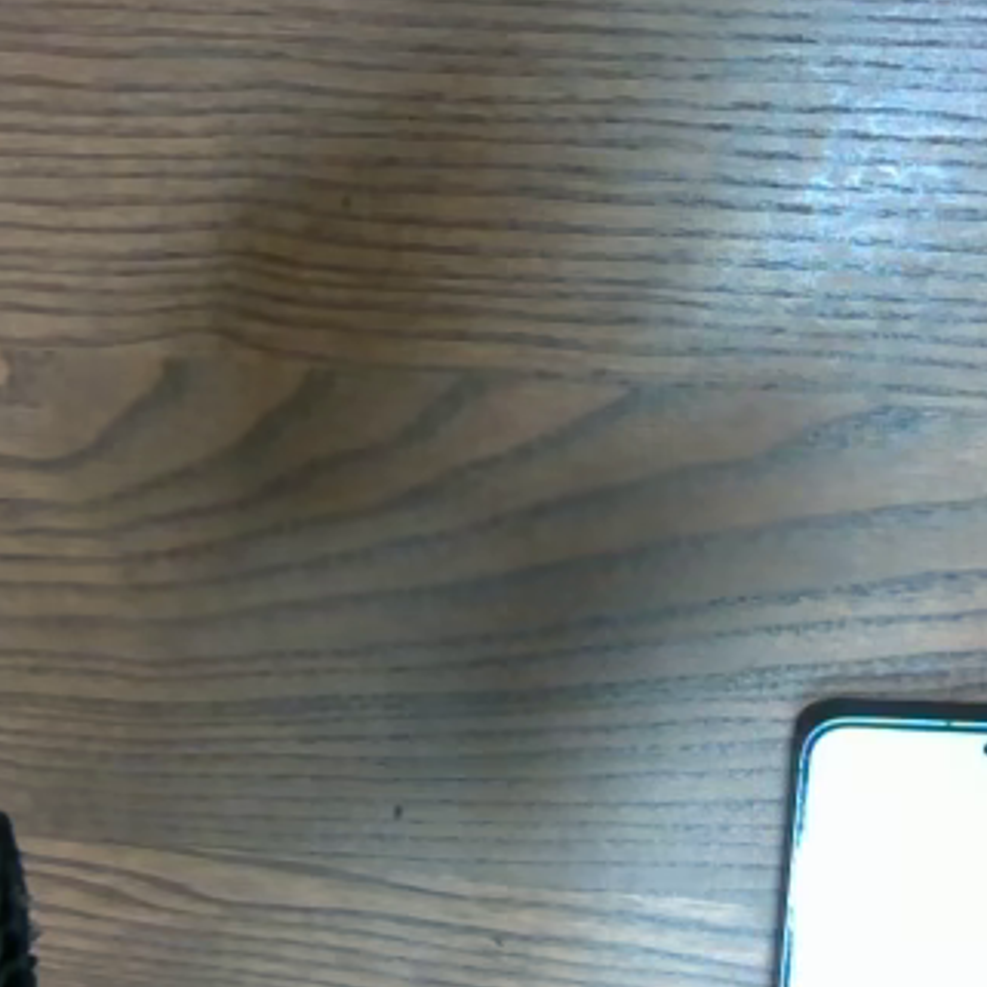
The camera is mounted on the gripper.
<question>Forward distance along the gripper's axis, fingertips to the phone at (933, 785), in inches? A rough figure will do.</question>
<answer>About 4 inches.</answer>
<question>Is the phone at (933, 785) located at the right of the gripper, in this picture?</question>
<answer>Yes.</answer>
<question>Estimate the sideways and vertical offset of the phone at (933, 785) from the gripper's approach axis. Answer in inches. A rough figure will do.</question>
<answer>4 inches to the right, 3 inches down.</answer>
